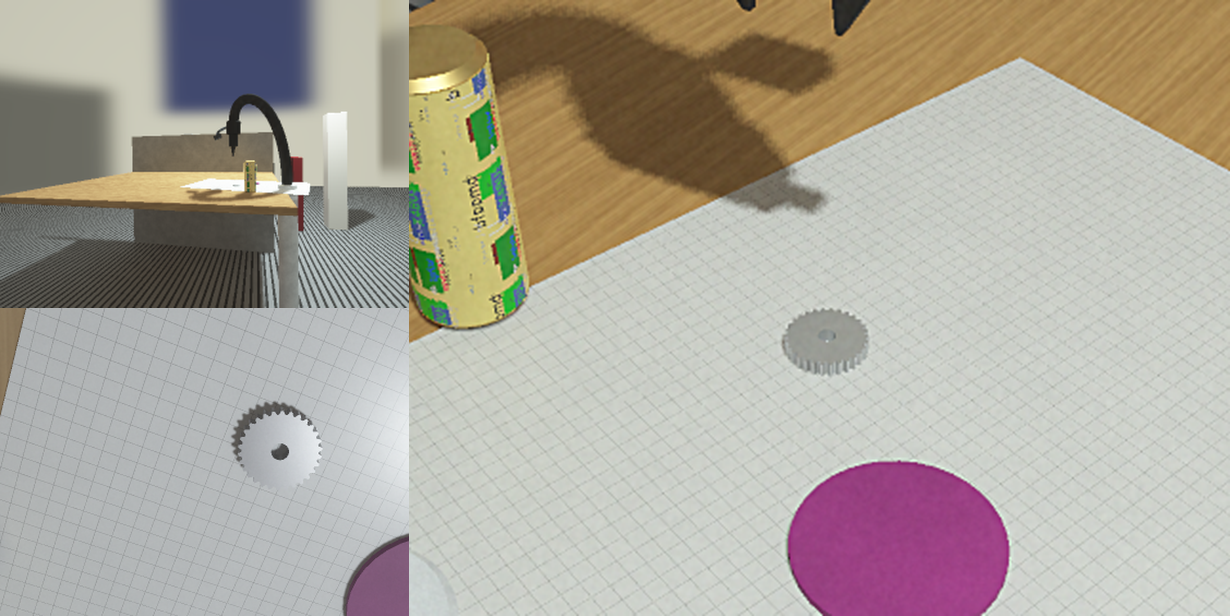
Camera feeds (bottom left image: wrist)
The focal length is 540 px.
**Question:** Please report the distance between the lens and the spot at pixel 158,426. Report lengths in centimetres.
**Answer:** 25.4 centimetres.

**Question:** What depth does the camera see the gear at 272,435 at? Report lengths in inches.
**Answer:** 9.6 inches.

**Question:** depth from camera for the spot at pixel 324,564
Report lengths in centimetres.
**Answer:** 27.5 centimetres.

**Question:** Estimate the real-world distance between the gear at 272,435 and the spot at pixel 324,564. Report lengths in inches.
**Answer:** 3.1 inches.

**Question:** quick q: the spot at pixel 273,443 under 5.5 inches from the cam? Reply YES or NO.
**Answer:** NO.

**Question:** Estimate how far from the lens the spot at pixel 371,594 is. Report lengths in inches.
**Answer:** 10.8 inches.

